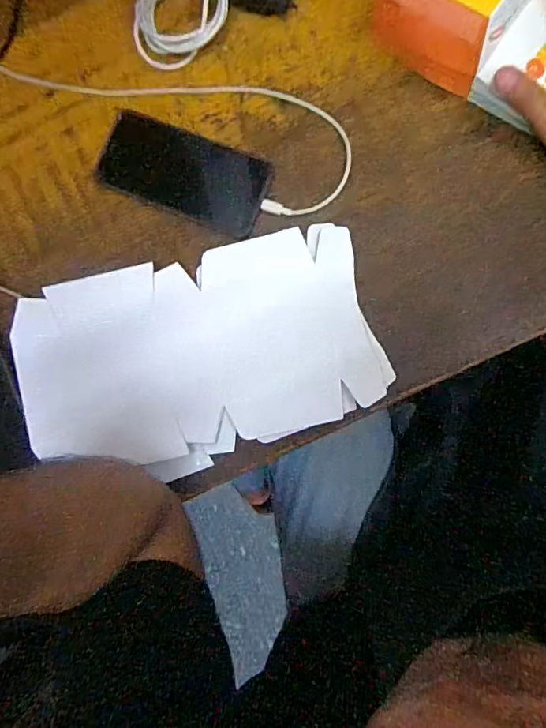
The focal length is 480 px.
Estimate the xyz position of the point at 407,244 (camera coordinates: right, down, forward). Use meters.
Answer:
(0.123, -0.109, 0.433)

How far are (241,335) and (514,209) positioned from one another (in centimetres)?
26.7

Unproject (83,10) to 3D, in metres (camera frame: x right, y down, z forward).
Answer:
(-0.185, -0.344, 0.462)

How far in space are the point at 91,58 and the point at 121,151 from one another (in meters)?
0.100

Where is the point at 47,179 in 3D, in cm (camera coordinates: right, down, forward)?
(-21.9, -17.9, 46.1)

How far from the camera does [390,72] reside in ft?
1.466

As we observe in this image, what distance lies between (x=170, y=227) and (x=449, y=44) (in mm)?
285

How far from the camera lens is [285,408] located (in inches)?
16.99

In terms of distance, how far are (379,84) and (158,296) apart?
0.940ft

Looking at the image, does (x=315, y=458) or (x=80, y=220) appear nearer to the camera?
(x=80, y=220)

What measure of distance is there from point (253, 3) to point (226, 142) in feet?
0.427

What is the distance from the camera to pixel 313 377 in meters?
0.430

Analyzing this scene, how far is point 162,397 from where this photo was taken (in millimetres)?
441

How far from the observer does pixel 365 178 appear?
1.442 feet

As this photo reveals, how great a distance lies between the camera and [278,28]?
0.453 metres

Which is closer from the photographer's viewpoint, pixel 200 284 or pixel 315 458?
pixel 200 284

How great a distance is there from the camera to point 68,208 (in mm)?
459

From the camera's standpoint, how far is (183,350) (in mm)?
442

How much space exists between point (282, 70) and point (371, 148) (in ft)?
0.377

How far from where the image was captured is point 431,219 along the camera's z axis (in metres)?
0.432
